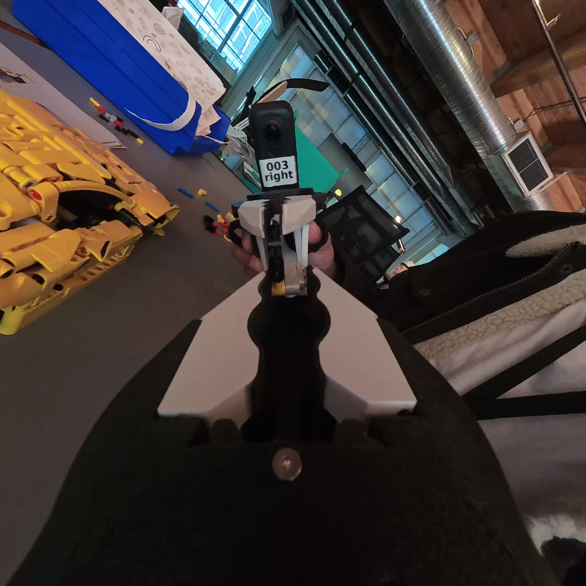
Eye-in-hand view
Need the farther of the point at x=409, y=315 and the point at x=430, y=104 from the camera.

the point at x=430, y=104

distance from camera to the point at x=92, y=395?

13.4 cm

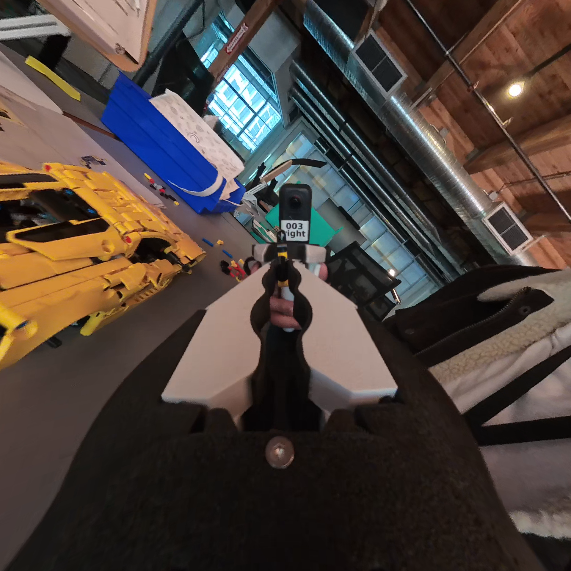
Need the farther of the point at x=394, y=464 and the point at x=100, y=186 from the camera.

the point at x=100, y=186

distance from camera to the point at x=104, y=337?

17.5 cm

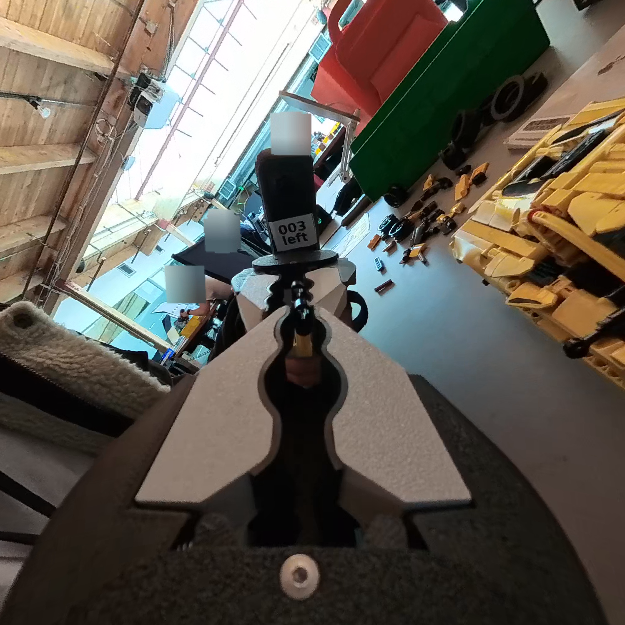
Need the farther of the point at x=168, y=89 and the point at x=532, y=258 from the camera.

the point at x=168, y=89

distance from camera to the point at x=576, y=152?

16.7 cm

